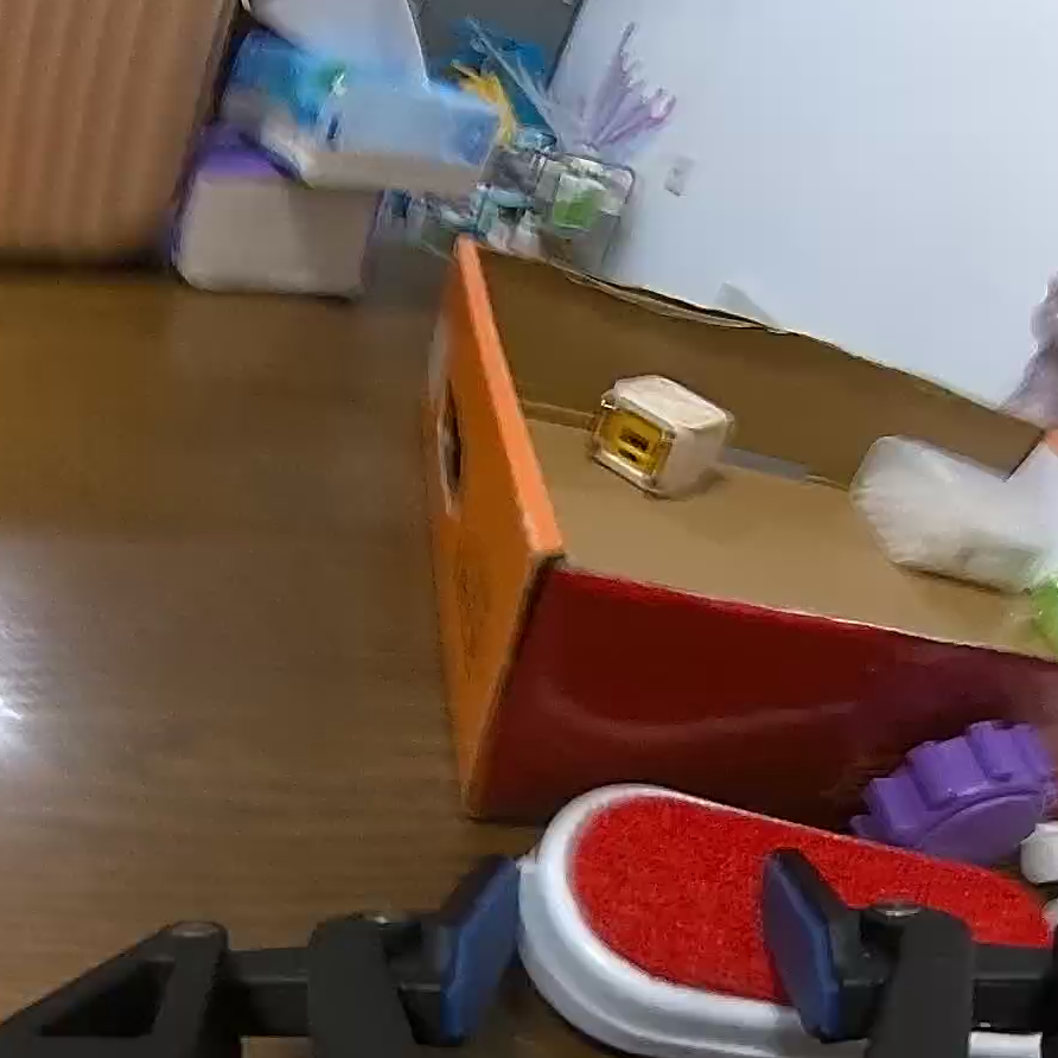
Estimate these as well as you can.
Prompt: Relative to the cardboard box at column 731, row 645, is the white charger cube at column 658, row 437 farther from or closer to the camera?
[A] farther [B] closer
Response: [A] farther

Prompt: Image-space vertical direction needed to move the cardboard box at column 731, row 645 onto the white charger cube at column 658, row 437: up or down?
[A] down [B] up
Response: [B] up

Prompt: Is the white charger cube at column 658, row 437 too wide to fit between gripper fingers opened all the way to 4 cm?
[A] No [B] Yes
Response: [B] Yes

